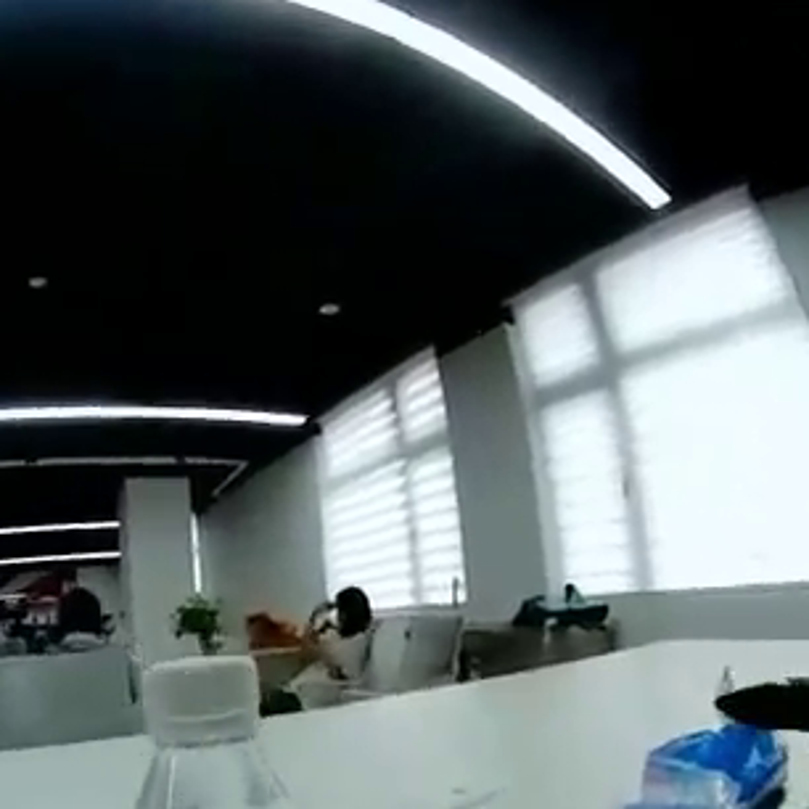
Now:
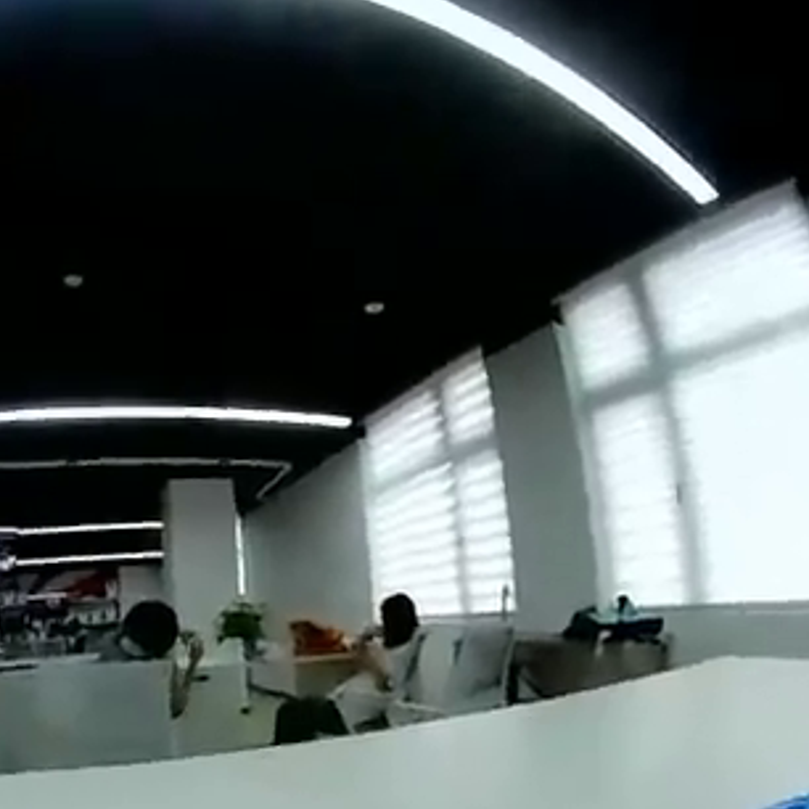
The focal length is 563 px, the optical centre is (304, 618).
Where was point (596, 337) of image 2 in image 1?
[547, 336]
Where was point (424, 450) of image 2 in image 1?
[378, 447]
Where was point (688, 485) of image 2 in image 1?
[636, 479]
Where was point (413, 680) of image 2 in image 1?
[368, 670]
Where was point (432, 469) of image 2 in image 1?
[385, 465]
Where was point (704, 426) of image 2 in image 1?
[653, 422]
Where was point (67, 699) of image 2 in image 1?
[28, 693]
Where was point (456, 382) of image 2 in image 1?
[409, 380]
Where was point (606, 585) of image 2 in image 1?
[555, 576]
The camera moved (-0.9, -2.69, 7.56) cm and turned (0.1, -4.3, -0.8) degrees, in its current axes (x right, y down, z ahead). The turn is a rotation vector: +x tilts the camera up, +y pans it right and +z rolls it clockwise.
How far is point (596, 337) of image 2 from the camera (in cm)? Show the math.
Same point in image 1: (547, 336)
Lens distortion: too large to triangulate
Estimated depth ≈ 256.1 cm
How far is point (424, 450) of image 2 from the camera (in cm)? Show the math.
Same point in image 1: (378, 447)
Lens distortion: small
Without the rotation = (378, 447) rotated by (-0.1, 4.3, 0.8) degrees = (424, 447)
Disparity in y = 447 - 450 = -3 px, too small to triangulate
Estimated depth ≈ 418.9 cm
